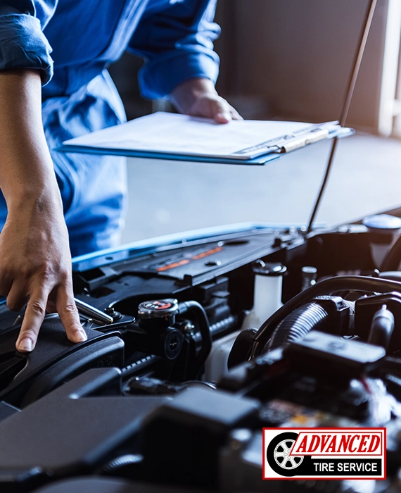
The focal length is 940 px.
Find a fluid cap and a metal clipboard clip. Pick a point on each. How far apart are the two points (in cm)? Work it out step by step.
Fluid cap: pixel (157, 311), depth ~ 107.3 cm
Metal clipboard clip: pixel (302, 140), depth ~ 119.1 cm
Difference in the image plane ~ 27.5 cm
Depth difference = 119.1 - 107.3 = 11.8 cm
Straight-line distance = sqrt(difference in the image plane**2 + depth difference**2) = sqrt(27.5**2 + 11.8**2) = 29.9 cm
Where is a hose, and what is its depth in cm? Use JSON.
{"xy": [202, 331], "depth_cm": 114.2}
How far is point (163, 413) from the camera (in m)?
0.744
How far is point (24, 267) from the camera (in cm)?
102.8
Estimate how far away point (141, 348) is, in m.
1.093
